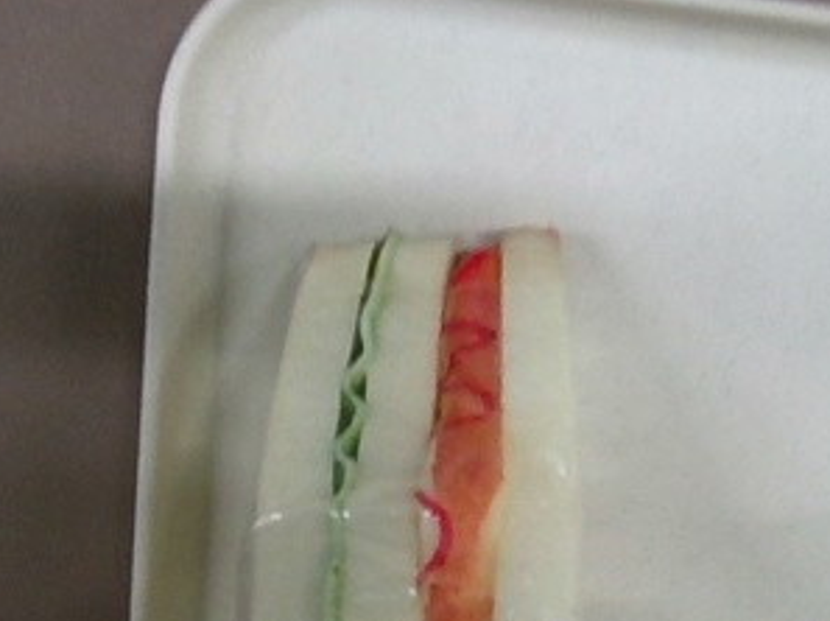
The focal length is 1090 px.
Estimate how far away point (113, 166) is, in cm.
20.6
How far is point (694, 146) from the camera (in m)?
0.209
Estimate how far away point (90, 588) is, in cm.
21.9
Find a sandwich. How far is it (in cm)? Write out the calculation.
Position in the image: (417, 605)
Opposite edges: (247, 612), (577, 615)
Size in the image = √((577 − 247)² + (615 − 612)²) = 330 px
Physical size ≈ 4.2 cm
Distance = focal length × physical size ÷ size in the image = 1090 × 4.2 ÷ 330 = 13.9 cm
